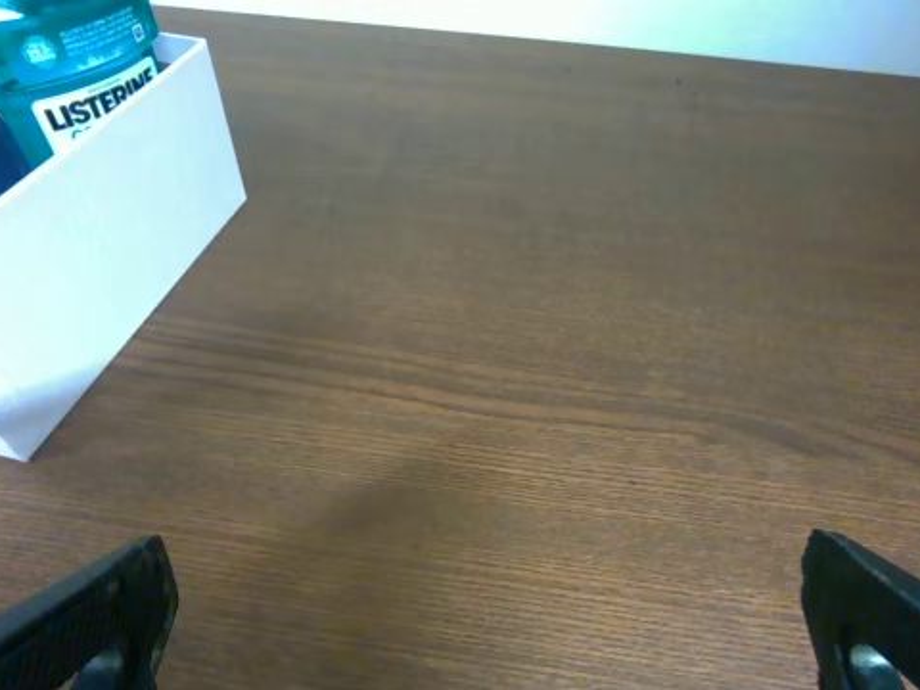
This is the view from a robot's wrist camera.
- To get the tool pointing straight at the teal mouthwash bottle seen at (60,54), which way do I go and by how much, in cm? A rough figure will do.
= left: 17 and up: 7
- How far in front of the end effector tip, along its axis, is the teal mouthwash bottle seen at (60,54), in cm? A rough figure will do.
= 20
